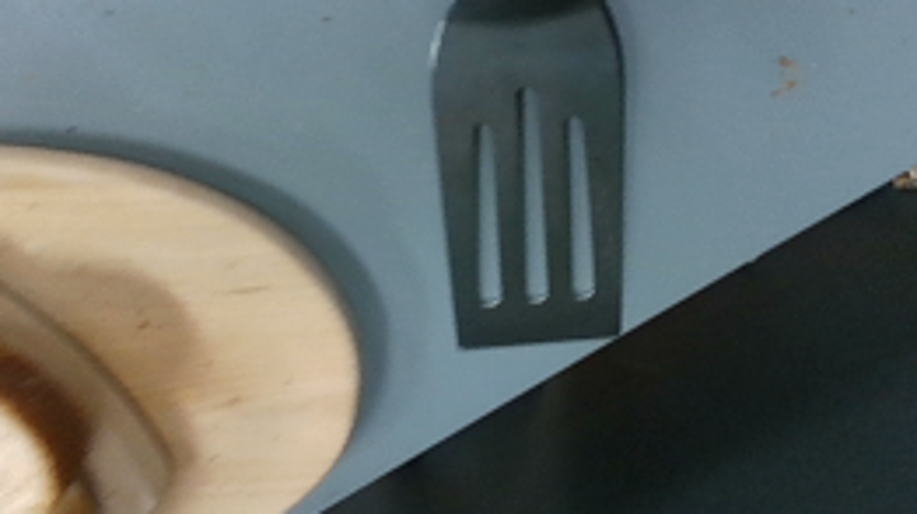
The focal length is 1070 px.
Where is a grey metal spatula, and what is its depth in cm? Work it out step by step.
Pixel: (526, 68)
Edges: (435, 76), (621, 76)
Apparent size = 621 - 435 = 186 px
Physical size ≈ 4.1 cm
Distance from the camera = focal length * physical size / apparent size = 1070 * 4.1 / 186 = 23.6 cm
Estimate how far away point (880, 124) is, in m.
0.246
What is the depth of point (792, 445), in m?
0.418
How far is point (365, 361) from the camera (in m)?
0.275
